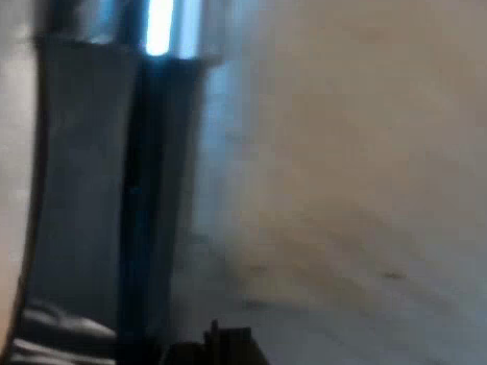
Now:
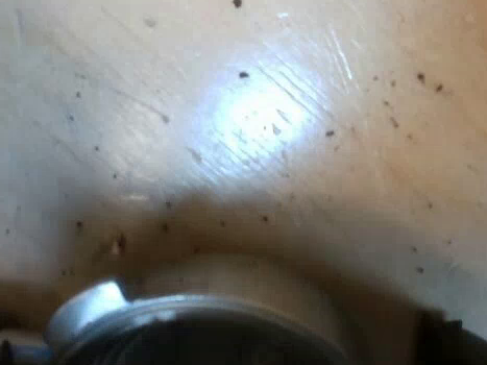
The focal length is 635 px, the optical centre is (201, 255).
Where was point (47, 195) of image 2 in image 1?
out of view
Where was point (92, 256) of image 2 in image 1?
out of view
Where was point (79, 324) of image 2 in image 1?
out of view
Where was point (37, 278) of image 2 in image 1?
out of view
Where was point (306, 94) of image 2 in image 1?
out of view
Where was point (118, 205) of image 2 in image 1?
out of view
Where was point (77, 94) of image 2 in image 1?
out of view
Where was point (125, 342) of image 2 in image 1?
out of view
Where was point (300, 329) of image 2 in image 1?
out of view
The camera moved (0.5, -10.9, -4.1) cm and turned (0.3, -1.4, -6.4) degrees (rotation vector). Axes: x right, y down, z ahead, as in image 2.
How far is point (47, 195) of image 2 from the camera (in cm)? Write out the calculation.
Same point in image 1: out of view, so can't triangulate
Depth by eye ≈ 12.5 cm
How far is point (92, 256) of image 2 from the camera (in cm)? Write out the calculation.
Same point in image 1: out of view, so can't triangulate
Depth by eye ≈ 12.7 cm
